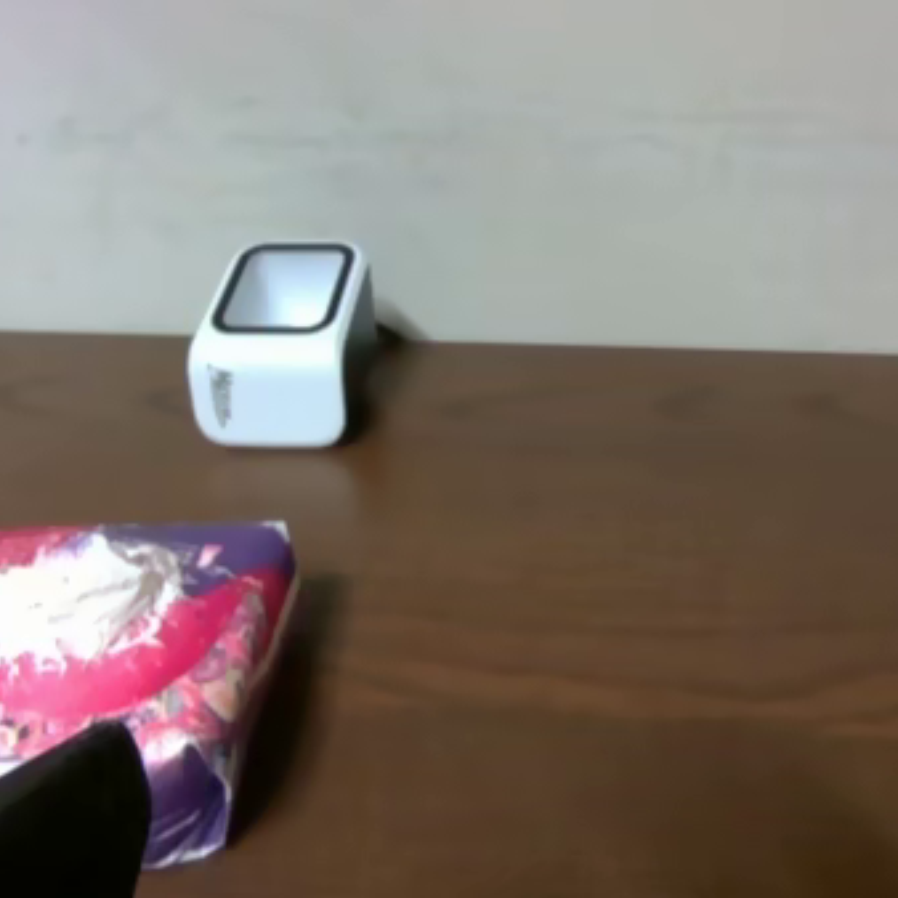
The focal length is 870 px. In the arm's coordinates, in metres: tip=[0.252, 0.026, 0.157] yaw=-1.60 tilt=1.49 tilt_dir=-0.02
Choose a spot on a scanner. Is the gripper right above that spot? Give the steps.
Scanner: at (282, 338)
Where the gripper would land: below the image
Gap right in the image ≈ -0.156 m
Gap up in the image ≈ 0.379 m
Image right, in the arm's axes = (cos(yaw), sin(yaw)) = (cos(-1.60), sin(-1.60)) = (-0.029, -1.000)
Image up, in the arm's axes = (-sin(yaw), cos(yaw)) = (1.000, -0.029)
Move = gap right × image right + gap up × image up = -0.156 × (-0.029, -1.000) + 0.379 × (1.000, -0.029) = (0.384, 0.145) m
New position = tip + move = (0.252, 0.026) + (0.384, 0.145) = (0.636, 0.171) m
Length of the move = √(0.384² + 0.145²) = 0.410 m
Lined up (within 0.02 m)? 0.410 ≥ 0.02, so no
